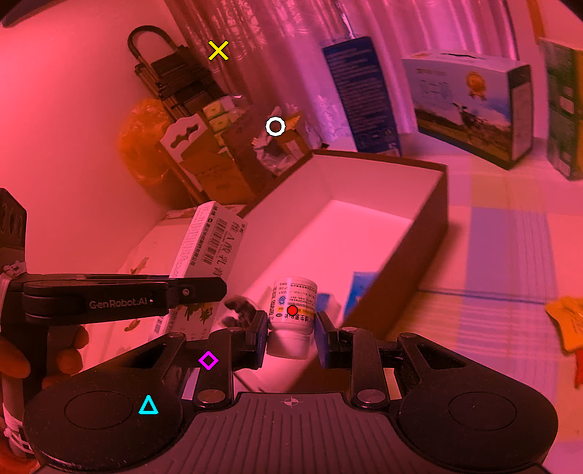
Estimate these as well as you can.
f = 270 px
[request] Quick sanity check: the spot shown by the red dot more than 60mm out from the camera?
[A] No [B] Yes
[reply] B
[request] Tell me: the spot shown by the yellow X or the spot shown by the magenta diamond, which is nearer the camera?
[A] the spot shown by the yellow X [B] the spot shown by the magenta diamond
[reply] B
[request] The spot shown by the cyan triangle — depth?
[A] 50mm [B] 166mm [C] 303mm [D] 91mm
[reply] A
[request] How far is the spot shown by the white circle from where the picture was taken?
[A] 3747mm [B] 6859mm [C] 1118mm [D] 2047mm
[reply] C
